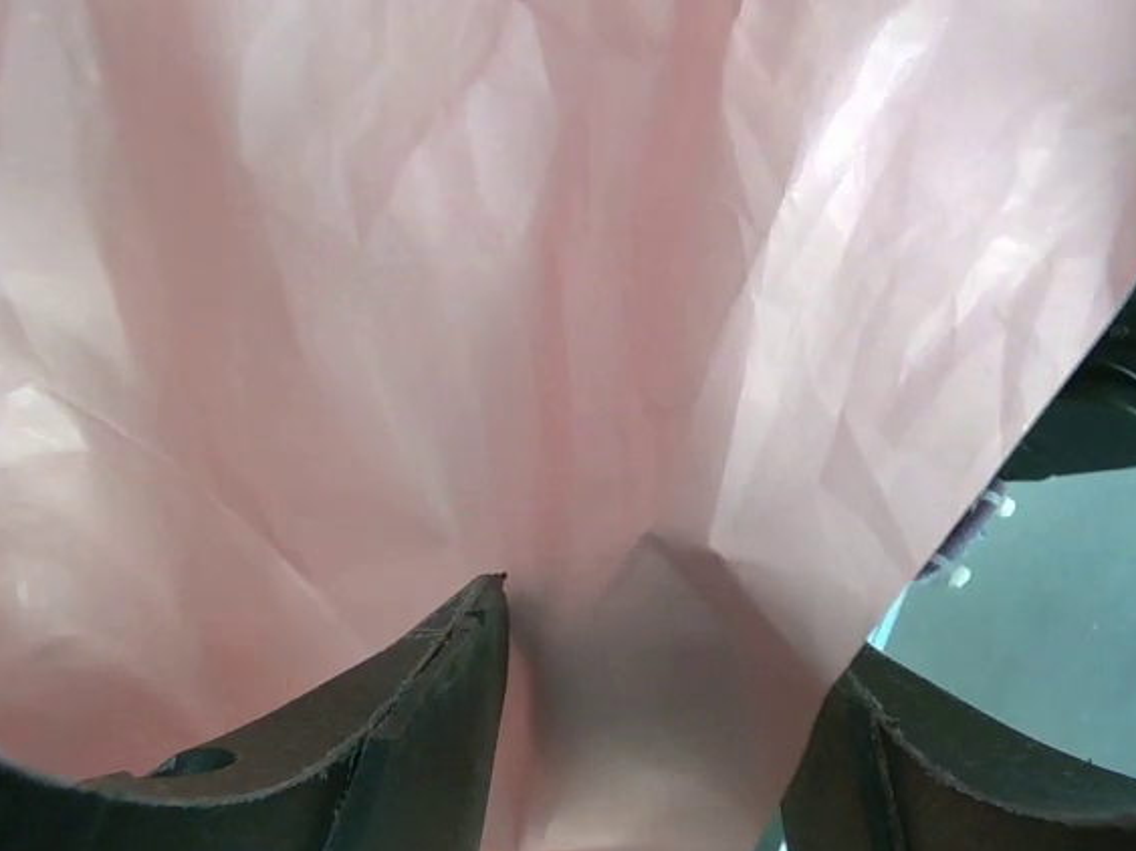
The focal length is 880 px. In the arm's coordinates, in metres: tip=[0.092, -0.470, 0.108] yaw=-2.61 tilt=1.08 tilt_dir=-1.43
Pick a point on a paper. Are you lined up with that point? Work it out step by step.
Paper: pixel (313, 307)
Spot straight below the gripper: (418, 577)
Gap right in the image ~ -0.029 m
Gap up in the image ~ 0.066 m
Image right, in the arm's axes = (cos(yaw), sin(yaw)) = (cos(-2.61), sin(-2.61)) = (-0.862, -0.507)
Image up, in the arm's axes = (-sin(yaw), cos(yaw)) = (0.507, -0.862)
Move = gap right * image right + gap up * image up = -0.029 * (-0.862, -0.507) + 0.066 * (0.507, -0.862) = (0.058, -0.042) m
Target = tip + move = (0.092, -0.470) + (0.058, -0.042) = (0.150, -0.512) m
Length of the move = sqrt(0.058**2 + (-0.042)**2) = 0.072 m
Lined up (within 0.02 m)? 0.072 >= 0.02, so no
